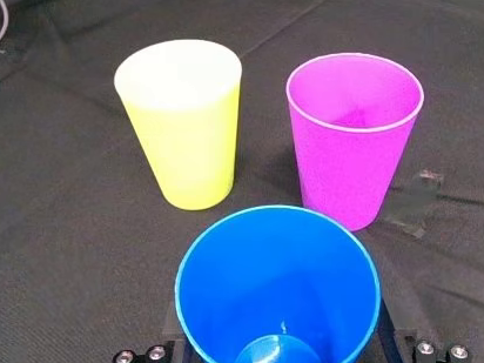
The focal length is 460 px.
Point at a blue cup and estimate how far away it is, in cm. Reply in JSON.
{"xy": [277, 289], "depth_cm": 18.5}
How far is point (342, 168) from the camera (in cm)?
21.5
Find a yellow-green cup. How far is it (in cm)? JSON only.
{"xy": [177, 86], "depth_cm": 26.0}
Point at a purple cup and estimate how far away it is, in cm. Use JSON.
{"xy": [355, 103], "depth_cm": 25.6}
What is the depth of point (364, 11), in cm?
45.4
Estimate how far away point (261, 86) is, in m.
0.368
